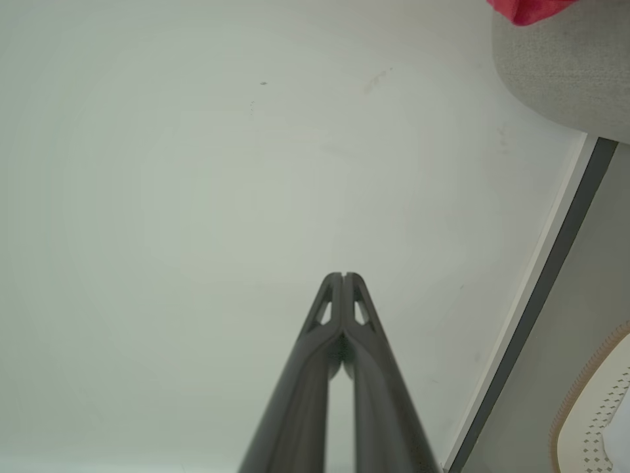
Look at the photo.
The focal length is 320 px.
Tell me if the point at (87, 428) is beyond 46cm from the camera. Yes or no? -> Yes
How far do you reckon the point at (12, 159) is from the spot at pixel (624, 86) in cm? -> 78.6
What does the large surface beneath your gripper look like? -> A smooth, pale, plain surface
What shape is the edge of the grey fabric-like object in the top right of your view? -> Curved and rounded
Distance of the spot at pixel (624, 86) from the lens in cm? -> 18.6
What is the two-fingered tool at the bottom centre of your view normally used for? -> It is used for grasping and holding objects.
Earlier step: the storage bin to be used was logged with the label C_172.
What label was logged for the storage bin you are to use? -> C_172
